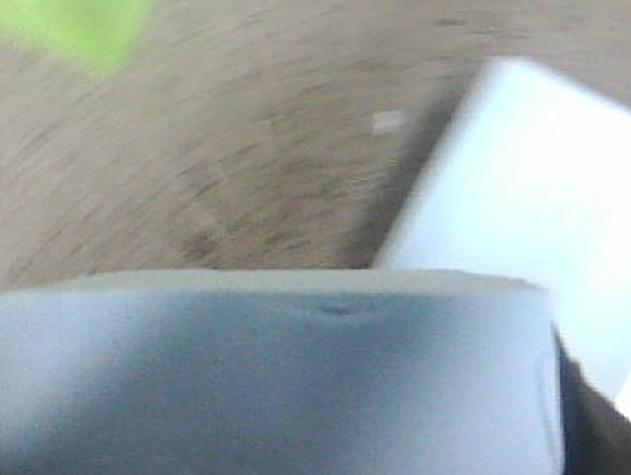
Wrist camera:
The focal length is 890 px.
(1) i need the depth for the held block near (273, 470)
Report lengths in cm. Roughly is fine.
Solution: Approximately 9 centimeters.
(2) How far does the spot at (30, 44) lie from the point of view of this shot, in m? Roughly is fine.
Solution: Approximately 0.28 meters.
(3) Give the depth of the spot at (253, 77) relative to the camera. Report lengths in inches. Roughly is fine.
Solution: Approximately 11 inches.
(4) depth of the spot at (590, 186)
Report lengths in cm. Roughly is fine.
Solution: Approximately 19 centimeters.
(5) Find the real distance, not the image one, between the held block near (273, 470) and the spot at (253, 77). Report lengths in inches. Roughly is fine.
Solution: Approximately 8 inches.
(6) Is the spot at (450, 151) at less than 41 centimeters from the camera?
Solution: Yes.
